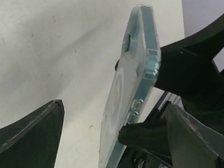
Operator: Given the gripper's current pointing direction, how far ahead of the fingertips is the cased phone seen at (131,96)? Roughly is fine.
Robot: 2 centimetres
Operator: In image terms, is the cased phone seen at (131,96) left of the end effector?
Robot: no
